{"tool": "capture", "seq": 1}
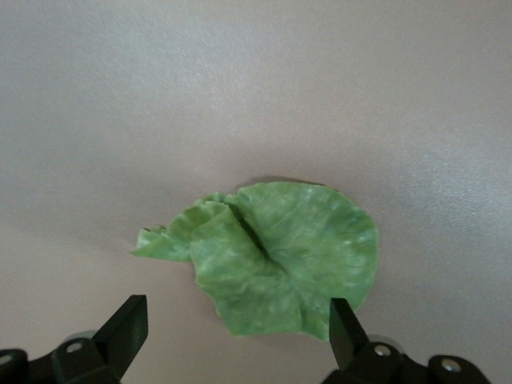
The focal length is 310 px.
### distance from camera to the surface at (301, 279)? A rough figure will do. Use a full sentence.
The scene depth at the surface at (301, 279) is 19 cm.

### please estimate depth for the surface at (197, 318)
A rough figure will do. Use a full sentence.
The estimated depth of the surface at (197, 318) from the camera is 21 cm.

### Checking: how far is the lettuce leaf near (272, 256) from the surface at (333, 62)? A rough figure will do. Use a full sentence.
The vector from the lettuce leaf near (272, 256) to the surface at (333, 62) has a length of 12 cm.

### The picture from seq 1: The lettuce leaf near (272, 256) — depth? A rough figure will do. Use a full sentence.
Along the camera's viewing axis, the lettuce leaf near (272, 256) is 19 cm out.

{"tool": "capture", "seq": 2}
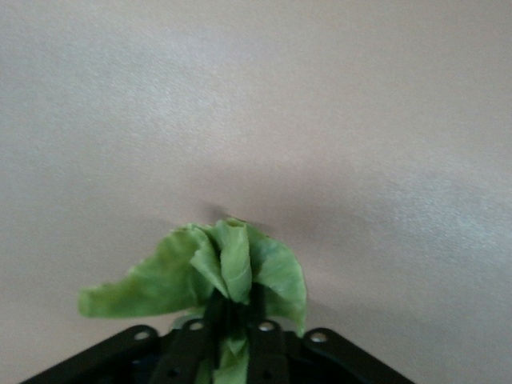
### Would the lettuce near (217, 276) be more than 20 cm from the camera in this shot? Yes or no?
No

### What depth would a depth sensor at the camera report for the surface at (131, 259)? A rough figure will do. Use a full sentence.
From where the picture was taken, the surface at (131, 259) is about 16 cm away.

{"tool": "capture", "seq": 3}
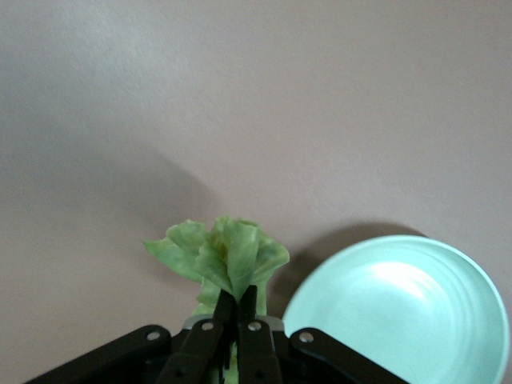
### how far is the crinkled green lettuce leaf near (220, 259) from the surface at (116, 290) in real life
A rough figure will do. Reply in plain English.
Straight-line distance, the surface at (116, 290) to the crinkled green lettuce leaf near (220, 259): 16 cm.

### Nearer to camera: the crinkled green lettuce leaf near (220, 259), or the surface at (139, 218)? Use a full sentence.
Comparing the crinkled green lettuce leaf near (220, 259) with the surface at (139, 218), the nearer to the camera is the crinkled green lettuce leaf near (220, 259).

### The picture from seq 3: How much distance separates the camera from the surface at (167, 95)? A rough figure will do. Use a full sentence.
The surface at (167, 95) has a depth from the camera of 25 cm.

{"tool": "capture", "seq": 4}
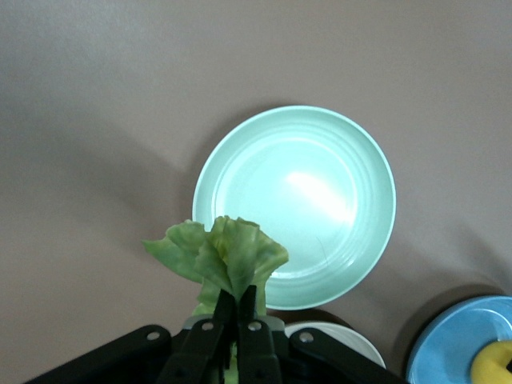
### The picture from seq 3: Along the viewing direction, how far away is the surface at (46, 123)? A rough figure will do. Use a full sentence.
Along the camera's viewing axis, the surface at (46, 123) is 25 cm out.

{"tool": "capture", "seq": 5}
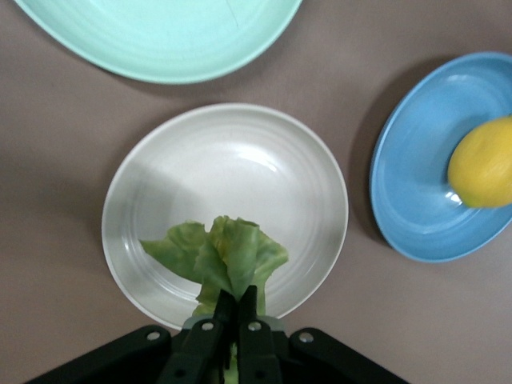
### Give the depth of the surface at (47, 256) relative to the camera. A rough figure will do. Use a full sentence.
The estimated depth of the surface at (47, 256) from the camera is 24 cm.

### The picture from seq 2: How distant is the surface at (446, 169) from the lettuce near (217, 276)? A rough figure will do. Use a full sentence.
The direct distance between the lettuce near (217, 276) and the surface at (446, 169) works out to 12 cm.

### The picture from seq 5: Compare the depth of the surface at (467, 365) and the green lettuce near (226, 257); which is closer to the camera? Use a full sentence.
Checking the surface at (467, 365) against the green lettuce near (226, 257), the one with less depth is the green lettuce near (226, 257).

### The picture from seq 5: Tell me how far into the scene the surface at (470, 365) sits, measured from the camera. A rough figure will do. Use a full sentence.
The distance from the camera to the surface at (470, 365) is 42 cm.

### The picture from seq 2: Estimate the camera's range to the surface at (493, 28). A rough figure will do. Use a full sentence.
The distance between the lens and the surface at (493, 28) is 14 cm.

